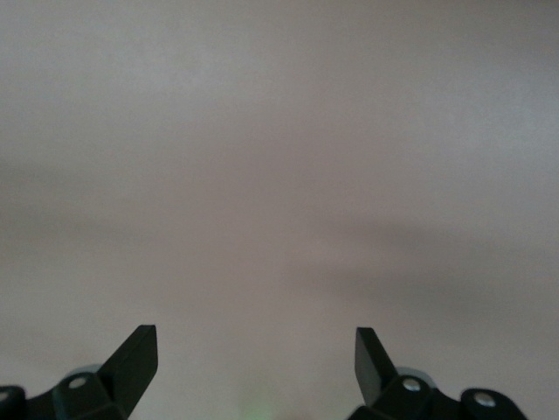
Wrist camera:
So is the surface at (410, 115) further from the camera than 1000 mm, would you say? Format: JSON
Answer: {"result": false}
Distance of the surface at (302, 241) relative to the surface at (410, 115)? (in millimetres) Format: JSON
Answer: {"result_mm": 255}
Tell which is farther away: the surface at (384, 325) or the surface at (479, 102). Format: JSON
Answer: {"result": "surface at (384, 325)"}
How far off is the surface at (302, 241) from whoever took this picture? (in millimetres) Format: JSON
Answer: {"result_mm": 556}
How far off is the surface at (343, 163) from whoever took this picture? (in millimetres) Format: JSON
Answer: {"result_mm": 525}
